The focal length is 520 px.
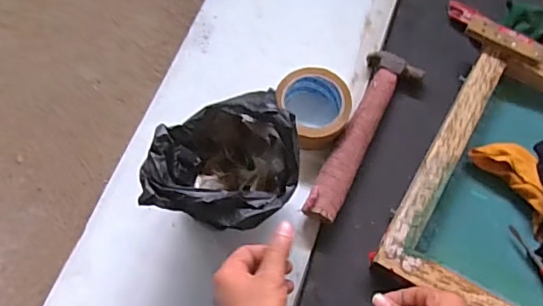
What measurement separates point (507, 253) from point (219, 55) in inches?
17.97

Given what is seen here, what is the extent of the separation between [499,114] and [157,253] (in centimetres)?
49.2

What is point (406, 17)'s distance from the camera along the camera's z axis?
2.485ft

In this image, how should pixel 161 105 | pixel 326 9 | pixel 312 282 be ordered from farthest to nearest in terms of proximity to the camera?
pixel 326 9
pixel 161 105
pixel 312 282

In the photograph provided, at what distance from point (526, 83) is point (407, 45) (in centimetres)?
16.7

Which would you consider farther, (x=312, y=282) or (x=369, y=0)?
(x=369, y=0)

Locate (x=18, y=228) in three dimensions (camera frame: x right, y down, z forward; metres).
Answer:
(-0.321, 0.096, 0.653)

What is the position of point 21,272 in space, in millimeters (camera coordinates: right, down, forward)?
(-310, 148, 637)

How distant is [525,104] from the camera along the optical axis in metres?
0.699

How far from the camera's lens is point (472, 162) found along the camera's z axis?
2.213ft

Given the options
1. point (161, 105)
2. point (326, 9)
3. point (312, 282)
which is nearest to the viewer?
point (312, 282)

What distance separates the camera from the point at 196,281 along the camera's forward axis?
639mm

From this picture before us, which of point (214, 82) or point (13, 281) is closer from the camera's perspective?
point (13, 281)

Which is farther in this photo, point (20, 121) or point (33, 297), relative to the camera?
point (20, 121)

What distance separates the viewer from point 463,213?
657 mm

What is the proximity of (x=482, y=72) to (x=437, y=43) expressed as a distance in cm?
8.1

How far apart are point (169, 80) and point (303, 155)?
214mm

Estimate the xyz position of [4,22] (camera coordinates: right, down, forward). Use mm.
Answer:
(-388, -190, 746)

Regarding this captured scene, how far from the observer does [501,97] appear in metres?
0.706

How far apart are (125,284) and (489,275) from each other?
1.450 feet

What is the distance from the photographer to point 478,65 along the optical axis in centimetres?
70.0

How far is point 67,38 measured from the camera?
2.444 feet

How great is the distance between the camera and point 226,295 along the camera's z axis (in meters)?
0.486
